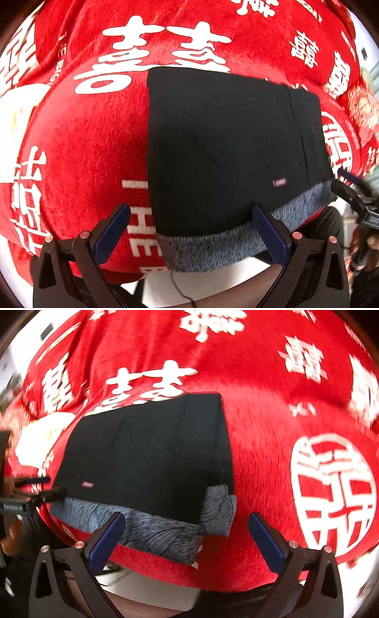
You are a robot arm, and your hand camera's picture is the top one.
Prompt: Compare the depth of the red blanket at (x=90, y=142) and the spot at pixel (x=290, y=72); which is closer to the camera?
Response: The red blanket at (x=90, y=142) is the nearer one.

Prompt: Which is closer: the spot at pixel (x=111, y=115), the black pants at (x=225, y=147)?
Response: The nearer one is the black pants at (x=225, y=147).

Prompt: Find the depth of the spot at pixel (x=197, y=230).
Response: Approximately 10.5 cm.

